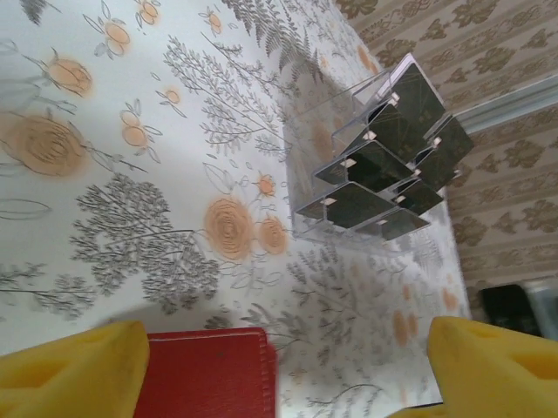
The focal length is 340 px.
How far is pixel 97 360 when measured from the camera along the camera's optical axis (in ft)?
0.235

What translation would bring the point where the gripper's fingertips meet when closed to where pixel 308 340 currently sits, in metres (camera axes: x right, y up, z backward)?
(0.017, -0.062, -0.155)

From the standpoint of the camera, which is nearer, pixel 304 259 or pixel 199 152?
pixel 199 152

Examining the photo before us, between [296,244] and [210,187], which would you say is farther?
[296,244]

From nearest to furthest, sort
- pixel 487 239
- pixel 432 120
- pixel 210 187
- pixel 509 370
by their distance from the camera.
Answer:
pixel 509 370 → pixel 210 187 → pixel 432 120 → pixel 487 239

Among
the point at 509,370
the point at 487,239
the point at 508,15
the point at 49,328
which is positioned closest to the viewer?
the point at 509,370

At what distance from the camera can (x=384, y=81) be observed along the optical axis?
0.799 ft

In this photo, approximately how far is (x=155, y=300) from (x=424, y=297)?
0.405m

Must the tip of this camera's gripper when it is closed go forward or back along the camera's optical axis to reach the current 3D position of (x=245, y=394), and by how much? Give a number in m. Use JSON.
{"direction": "forward", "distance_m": 0.058}

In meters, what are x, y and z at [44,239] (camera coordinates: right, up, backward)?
(-0.096, -0.012, -0.136)

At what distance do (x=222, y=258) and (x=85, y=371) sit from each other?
0.139 metres

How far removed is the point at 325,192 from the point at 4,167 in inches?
7.50

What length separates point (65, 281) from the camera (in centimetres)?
13.8

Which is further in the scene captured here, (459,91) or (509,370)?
(459,91)

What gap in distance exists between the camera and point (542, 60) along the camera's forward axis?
2.119 ft

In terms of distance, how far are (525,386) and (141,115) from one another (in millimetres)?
194

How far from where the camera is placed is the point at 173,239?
0.182 m

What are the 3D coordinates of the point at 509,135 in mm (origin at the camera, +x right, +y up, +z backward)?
(496, 162, -733)

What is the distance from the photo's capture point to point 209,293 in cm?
19.2

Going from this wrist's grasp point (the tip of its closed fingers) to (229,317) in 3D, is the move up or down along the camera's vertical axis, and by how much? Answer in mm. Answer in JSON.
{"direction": "down", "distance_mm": 29}

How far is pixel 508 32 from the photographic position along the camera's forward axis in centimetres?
58.6

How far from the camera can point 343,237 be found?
327 mm

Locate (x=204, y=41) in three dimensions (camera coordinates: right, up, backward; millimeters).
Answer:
(-56, 122, -245)

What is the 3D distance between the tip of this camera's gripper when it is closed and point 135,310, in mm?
95

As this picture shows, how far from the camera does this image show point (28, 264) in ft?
0.425

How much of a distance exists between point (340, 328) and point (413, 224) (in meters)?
0.144

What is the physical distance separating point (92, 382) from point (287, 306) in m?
0.179
